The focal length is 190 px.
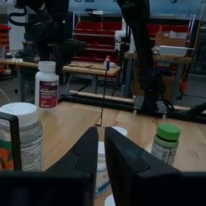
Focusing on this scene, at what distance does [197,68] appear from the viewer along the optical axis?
480.4 centimetres

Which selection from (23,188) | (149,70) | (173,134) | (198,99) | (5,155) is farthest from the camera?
(198,99)

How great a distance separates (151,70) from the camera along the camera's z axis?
2.227ft

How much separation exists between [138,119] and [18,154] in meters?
0.545

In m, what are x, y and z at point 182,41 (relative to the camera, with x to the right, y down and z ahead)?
(1.098, -0.852, 2.668)

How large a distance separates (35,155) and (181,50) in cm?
252.4

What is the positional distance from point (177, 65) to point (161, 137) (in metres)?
2.478

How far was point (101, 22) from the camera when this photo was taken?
3941mm

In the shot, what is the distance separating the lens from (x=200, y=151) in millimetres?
516

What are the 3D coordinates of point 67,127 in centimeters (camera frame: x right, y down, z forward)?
(-9.3, 6.3, 47.0)

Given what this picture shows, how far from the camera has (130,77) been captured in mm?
2639

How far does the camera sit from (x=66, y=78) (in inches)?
149.24

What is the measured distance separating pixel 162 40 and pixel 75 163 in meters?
2.905

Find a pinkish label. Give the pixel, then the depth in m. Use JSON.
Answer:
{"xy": [47, 85], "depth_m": 0.519}

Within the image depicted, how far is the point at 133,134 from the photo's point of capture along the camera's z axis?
567 mm

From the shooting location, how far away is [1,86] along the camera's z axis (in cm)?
383.2

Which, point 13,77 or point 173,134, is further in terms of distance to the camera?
point 13,77

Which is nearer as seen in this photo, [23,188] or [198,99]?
[23,188]
